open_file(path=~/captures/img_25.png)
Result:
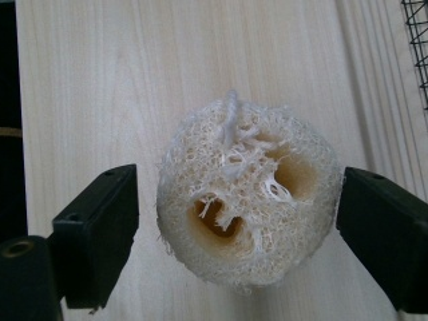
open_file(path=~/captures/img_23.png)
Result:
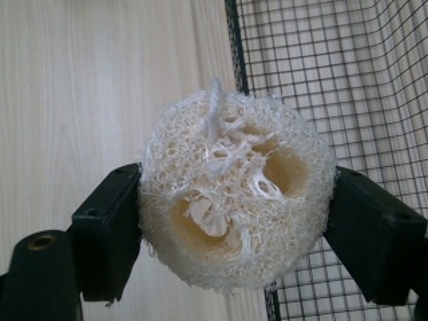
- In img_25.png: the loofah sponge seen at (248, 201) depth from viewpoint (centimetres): 9.3
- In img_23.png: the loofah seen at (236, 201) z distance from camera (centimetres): 8.2
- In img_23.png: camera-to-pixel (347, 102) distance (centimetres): 27.9
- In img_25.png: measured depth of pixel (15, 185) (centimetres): 27.6
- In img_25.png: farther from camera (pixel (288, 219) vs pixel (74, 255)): pixel (288, 219)
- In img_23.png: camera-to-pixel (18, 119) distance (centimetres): 28.4
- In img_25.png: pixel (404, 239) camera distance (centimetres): 6.8
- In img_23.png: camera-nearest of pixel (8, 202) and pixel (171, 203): pixel (171, 203)
